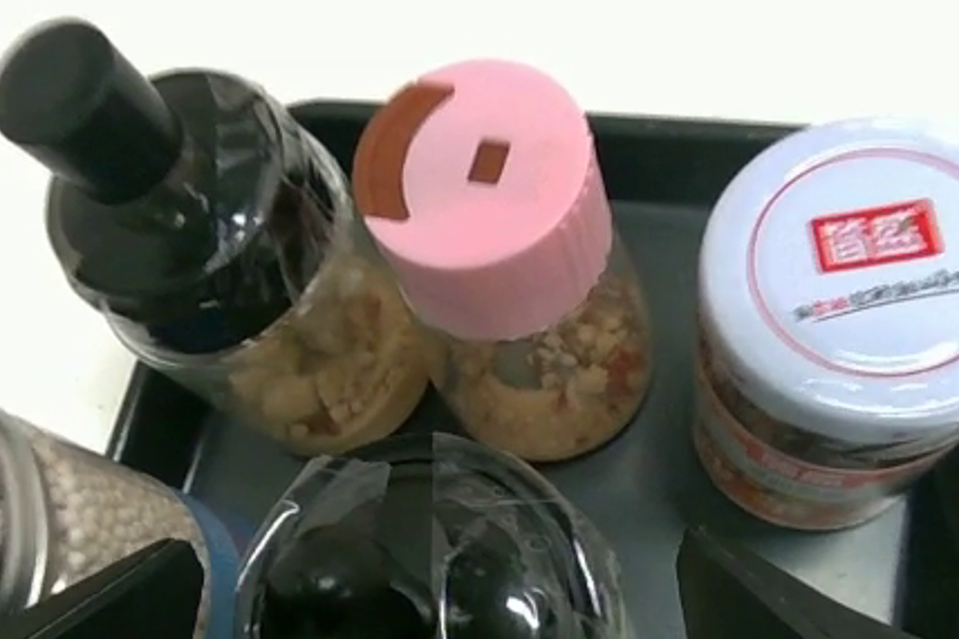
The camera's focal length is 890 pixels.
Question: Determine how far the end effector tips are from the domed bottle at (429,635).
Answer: 2.2 cm

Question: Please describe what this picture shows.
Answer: The picture shows several lidded bottles and jars, some with visible seasonings or other foodstuffs inside, grouped in and around a dark tray on a white surface, with dark gripper fingers at the lower edge.

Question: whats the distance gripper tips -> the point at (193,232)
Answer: 8.0 cm

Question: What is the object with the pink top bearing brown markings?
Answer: It is a clear container holding a tan, crumbly substance.

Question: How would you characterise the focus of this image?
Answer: Somewhat soft and slightly blurred.

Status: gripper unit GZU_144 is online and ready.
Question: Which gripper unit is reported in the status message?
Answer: The reported gripper unit is GZU_144.

